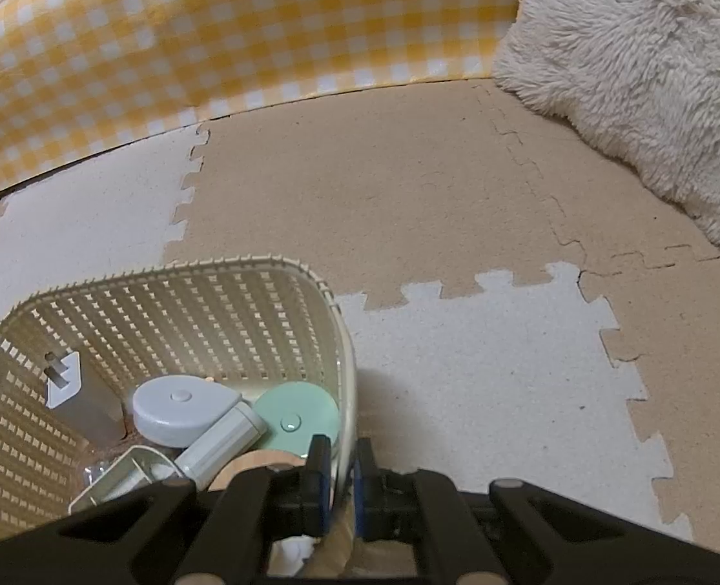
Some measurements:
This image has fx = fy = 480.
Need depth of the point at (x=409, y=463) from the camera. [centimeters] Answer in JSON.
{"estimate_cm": 23.1}
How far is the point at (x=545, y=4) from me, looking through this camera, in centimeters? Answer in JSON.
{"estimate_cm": 34.7}
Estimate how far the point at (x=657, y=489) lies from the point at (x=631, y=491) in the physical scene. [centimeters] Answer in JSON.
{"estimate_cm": 1.6}
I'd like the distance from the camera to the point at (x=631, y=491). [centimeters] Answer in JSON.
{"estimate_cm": 20.0}
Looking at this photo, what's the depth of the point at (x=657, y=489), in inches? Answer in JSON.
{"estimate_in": 7.8}
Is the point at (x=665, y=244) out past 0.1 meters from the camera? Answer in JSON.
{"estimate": true}
